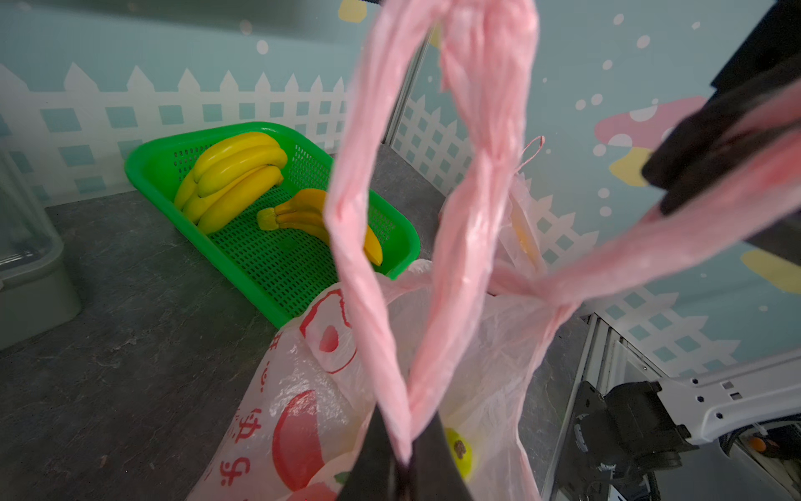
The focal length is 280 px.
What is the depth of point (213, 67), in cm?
45.8
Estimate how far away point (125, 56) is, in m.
0.38
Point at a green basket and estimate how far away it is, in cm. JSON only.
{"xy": [279, 266], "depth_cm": 44.4}
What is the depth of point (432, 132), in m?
0.81
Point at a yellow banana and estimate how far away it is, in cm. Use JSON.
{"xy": [238, 164], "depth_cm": 41.5}
